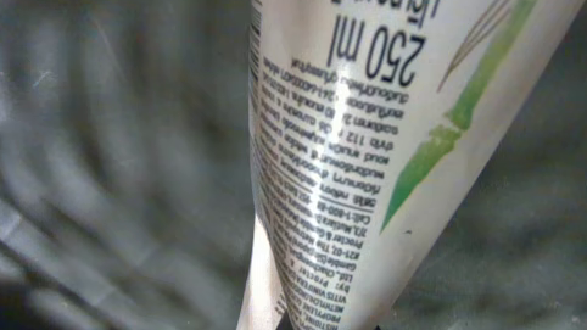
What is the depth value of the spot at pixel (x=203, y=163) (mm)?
118
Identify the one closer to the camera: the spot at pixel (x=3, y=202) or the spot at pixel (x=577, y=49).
spot at pixel (x=577, y=49)
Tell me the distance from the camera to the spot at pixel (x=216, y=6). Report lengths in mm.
101
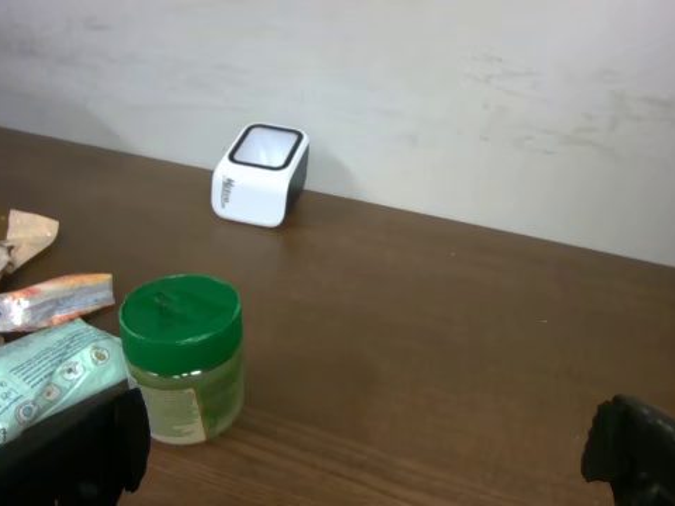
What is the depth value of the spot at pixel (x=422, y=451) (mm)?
294
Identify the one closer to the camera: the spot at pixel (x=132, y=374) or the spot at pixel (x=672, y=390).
spot at pixel (x=132, y=374)
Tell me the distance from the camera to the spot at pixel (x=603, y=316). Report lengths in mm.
449
